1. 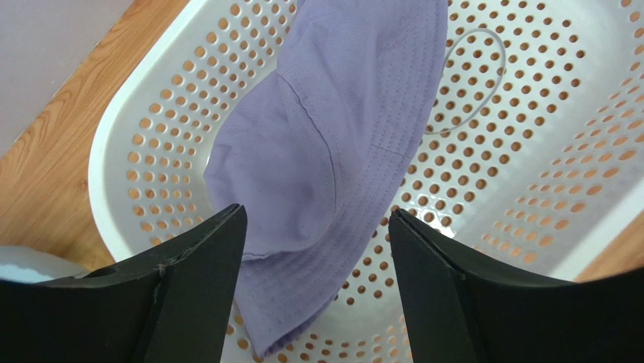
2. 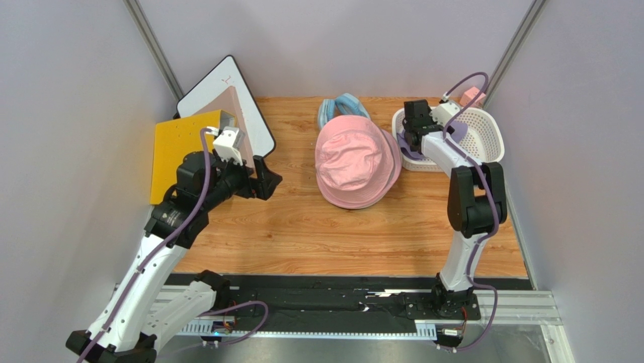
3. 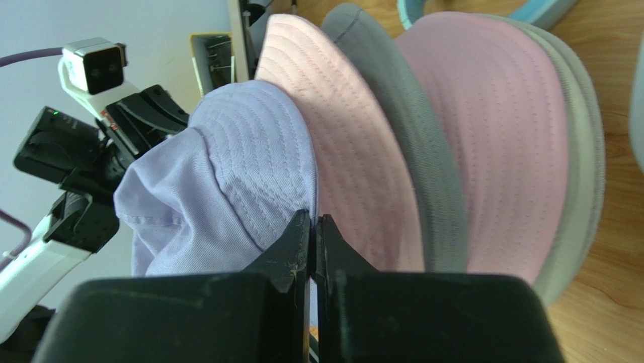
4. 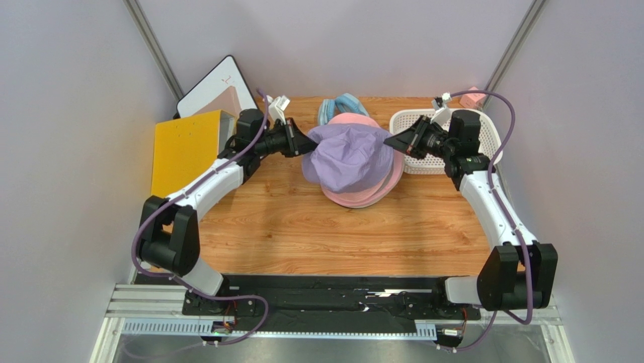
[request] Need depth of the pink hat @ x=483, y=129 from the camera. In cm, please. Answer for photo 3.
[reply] 16.0 cm
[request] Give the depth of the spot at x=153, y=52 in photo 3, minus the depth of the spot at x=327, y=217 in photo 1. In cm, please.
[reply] 56.6 cm
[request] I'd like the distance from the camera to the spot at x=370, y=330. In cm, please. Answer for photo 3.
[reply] 3.1 cm
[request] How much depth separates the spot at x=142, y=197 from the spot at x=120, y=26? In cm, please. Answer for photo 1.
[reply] 9.5 cm
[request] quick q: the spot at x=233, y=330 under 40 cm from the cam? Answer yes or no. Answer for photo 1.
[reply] yes
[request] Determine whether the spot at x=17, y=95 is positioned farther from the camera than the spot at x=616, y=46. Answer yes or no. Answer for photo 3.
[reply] yes
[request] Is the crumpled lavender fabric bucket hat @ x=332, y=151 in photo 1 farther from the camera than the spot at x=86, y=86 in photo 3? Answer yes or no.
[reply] no
